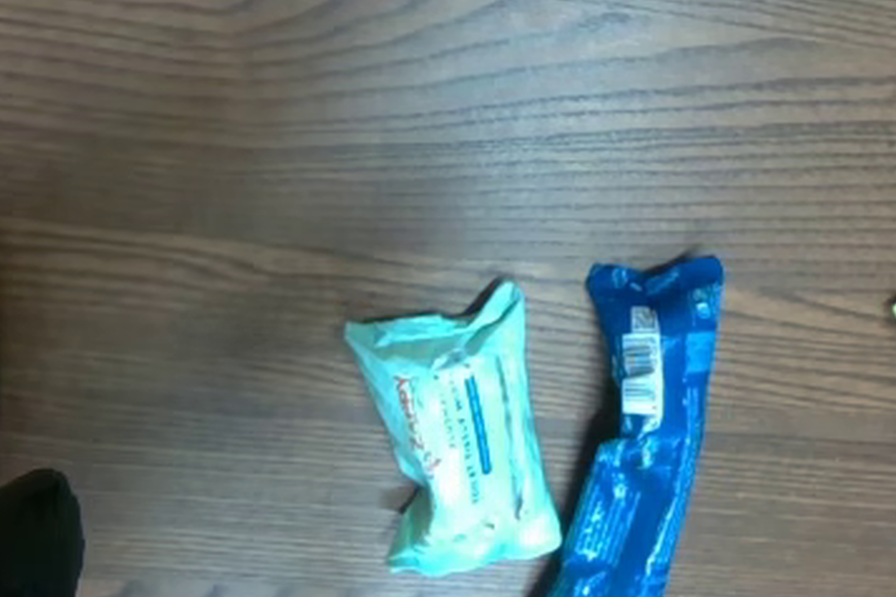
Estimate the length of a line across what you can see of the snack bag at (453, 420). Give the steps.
True span ~ 11.3 cm
Opposite edges: (434, 318), (480, 565)
Span in the image = sqrt((480 - 434)**2 + (565 - 318)**2) = 251 px
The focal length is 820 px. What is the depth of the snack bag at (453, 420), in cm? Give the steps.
Distance = focal length * true span / span in the image = 820 * 11.3 / 251 = 36.9 cm
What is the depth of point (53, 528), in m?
0.093
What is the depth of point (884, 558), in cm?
42.4
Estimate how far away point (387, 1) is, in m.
0.353
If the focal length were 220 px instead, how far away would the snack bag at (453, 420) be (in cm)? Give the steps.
Distance = focal length * true span / span in the image = 220 * 11.3 / 251 = 9.9 cm
